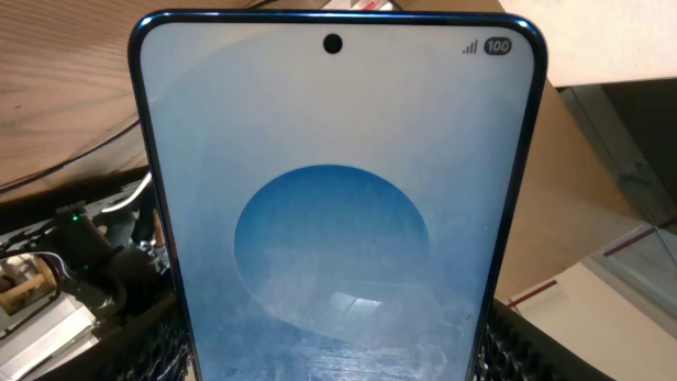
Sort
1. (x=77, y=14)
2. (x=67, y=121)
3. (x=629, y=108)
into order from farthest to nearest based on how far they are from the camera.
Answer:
1. (x=629, y=108)
2. (x=67, y=121)
3. (x=77, y=14)

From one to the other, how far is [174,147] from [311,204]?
0.106 feet

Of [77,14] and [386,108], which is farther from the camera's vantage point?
[77,14]

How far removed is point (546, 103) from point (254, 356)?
948 millimetres

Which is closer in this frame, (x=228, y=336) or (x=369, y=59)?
(x=369, y=59)

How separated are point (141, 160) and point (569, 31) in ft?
2.608

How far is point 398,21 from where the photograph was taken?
66 mm

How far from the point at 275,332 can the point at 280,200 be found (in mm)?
38

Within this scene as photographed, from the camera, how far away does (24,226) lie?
40.3cm

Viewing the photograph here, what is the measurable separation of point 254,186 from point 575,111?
3.309 feet

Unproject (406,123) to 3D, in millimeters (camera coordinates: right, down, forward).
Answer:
(14, -14, 75)

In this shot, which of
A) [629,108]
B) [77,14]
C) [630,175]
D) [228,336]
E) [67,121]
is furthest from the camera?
[630,175]

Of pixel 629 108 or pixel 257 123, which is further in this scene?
pixel 629 108

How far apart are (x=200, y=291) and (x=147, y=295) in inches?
16.21

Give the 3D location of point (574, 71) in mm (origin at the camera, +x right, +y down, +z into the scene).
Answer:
(489, -246, 736)

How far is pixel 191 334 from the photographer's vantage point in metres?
0.091

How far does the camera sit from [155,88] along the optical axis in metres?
0.072

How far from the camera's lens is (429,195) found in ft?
0.261

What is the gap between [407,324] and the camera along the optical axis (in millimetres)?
92

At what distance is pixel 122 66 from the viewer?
0.932 ft

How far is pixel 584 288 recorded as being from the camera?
223.4 cm

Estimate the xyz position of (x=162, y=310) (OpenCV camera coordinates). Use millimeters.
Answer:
(-40, 27, 81)

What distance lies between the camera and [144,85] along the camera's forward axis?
72 mm
